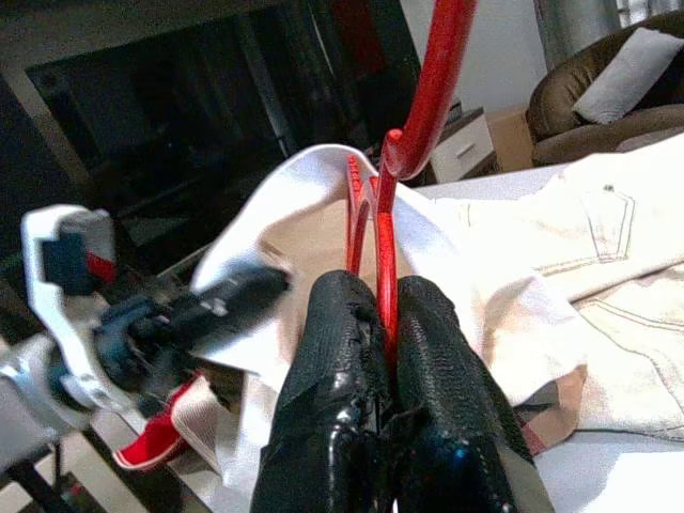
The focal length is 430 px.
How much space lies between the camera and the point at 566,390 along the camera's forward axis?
0.262 metres

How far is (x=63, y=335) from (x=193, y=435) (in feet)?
0.639

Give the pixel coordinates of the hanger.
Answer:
(387, 246)

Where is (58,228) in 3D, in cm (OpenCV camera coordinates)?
(-15.5, -1.3, 23.2)

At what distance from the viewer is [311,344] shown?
70 mm

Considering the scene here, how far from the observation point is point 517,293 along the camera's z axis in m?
0.282

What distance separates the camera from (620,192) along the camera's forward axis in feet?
1.416

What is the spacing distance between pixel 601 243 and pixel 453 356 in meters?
0.381

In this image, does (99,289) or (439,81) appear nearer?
(439,81)

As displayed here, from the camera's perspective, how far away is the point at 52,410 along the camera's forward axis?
0.816ft

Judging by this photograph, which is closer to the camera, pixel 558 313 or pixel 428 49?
pixel 428 49

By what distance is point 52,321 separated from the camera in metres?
0.232

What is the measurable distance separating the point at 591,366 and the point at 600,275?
108 mm

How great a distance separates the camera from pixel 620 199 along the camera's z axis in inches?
16.45

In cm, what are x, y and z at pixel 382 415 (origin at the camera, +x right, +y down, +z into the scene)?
(0.6, 2.3, 6.2)

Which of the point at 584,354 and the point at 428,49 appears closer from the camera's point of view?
the point at 428,49

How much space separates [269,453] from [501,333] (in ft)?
0.829

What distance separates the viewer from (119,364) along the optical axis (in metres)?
0.240
